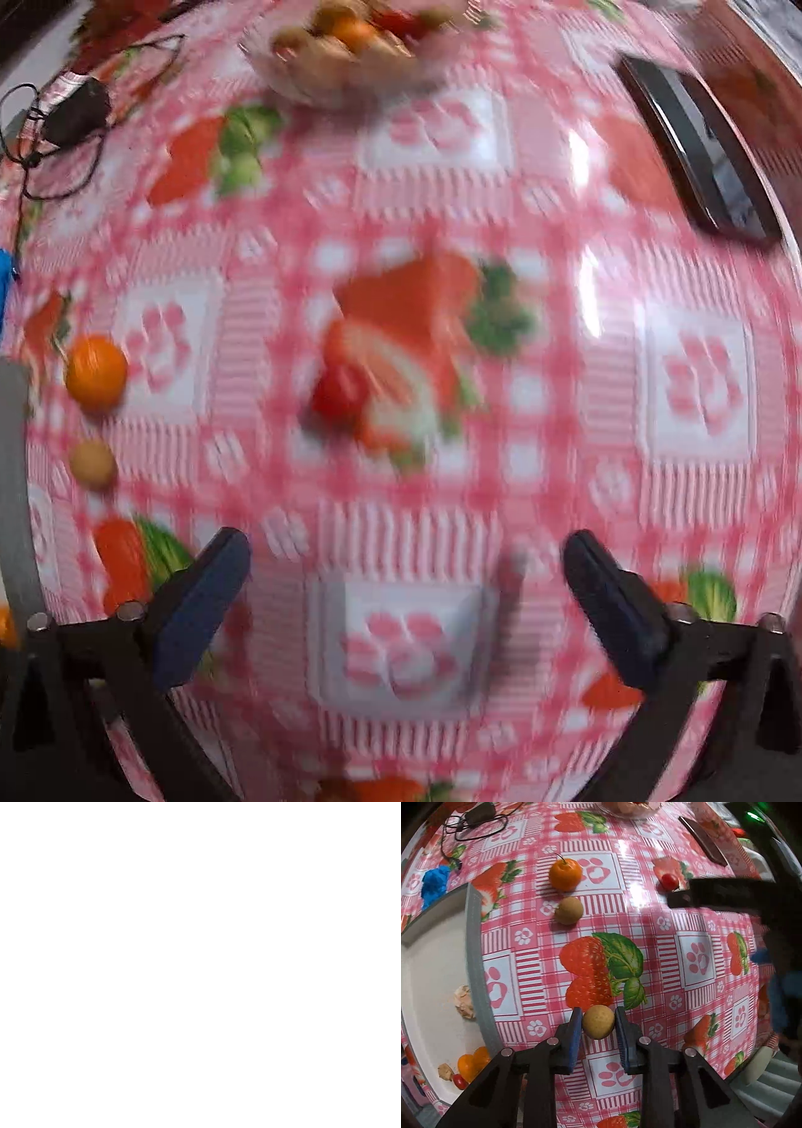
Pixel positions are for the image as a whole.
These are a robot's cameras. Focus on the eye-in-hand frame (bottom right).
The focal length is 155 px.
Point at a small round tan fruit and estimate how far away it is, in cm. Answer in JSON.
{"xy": [598, 1022], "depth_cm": 10.0}
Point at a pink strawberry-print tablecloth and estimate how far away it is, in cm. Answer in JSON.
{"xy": [697, 957], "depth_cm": 17.0}
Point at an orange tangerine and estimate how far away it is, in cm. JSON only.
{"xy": [565, 875], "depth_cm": 12.2}
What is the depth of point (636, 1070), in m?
0.060
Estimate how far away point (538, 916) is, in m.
0.143
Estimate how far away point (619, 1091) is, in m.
0.150
